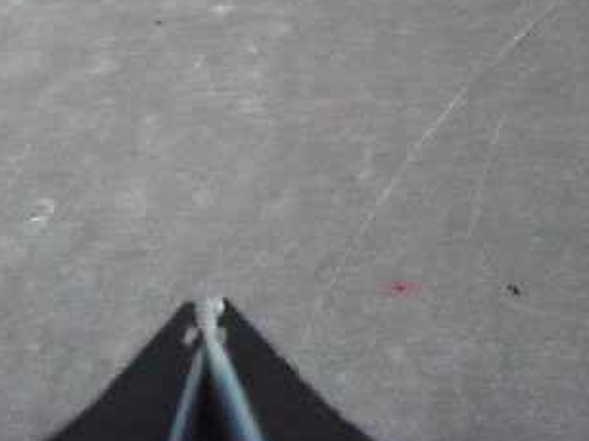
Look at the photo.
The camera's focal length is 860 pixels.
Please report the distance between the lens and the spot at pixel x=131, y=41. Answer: 49.4 cm
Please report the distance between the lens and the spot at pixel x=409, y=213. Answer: 34.1 cm
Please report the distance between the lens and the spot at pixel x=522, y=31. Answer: 44.3 cm
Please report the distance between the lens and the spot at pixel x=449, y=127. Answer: 38.3 cm
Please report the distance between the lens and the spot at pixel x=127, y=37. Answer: 50.0 cm
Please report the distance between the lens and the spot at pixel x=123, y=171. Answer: 38.8 cm
